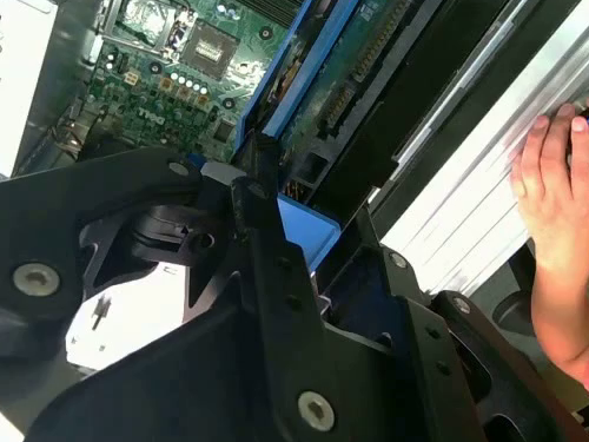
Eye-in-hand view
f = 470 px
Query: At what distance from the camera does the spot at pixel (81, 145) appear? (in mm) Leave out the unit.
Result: 411
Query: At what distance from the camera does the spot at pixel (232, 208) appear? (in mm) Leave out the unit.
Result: 108
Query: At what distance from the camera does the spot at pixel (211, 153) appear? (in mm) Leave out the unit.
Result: 474
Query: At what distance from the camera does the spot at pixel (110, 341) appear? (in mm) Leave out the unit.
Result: 656
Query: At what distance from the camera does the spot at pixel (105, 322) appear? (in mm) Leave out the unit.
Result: 632
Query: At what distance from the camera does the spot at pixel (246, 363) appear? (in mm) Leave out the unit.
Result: 73
